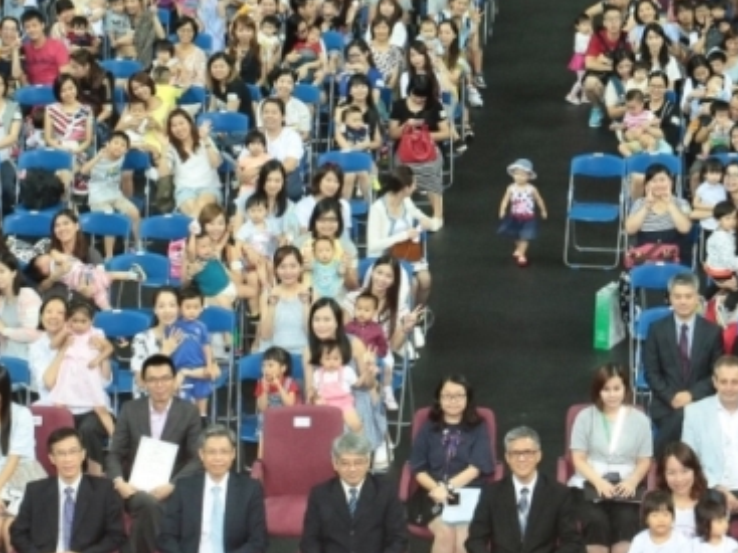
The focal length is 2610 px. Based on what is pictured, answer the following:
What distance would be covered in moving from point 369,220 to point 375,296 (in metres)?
1.80

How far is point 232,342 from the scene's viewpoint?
1334cm

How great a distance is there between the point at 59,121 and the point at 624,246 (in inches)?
139

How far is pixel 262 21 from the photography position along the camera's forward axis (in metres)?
17.4

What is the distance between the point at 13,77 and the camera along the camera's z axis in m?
16.8

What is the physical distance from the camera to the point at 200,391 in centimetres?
1279

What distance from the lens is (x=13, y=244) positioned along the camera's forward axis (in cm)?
1432

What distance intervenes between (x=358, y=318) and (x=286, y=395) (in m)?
0.75

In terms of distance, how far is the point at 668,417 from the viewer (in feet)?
40.3

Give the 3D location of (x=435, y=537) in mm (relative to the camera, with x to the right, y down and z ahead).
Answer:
(285, 1110, 11182)

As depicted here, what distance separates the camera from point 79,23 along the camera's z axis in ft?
58.4

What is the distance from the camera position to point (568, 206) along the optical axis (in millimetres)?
16467

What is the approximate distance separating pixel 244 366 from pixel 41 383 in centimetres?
106

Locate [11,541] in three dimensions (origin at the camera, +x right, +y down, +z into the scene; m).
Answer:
(-1.46, 1.08, 10.88)

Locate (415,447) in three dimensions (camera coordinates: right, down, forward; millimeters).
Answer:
(202, 737, 11349)

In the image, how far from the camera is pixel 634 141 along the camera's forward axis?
1597 cm

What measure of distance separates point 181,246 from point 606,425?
12.7 feet

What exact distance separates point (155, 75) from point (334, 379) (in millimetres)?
5490
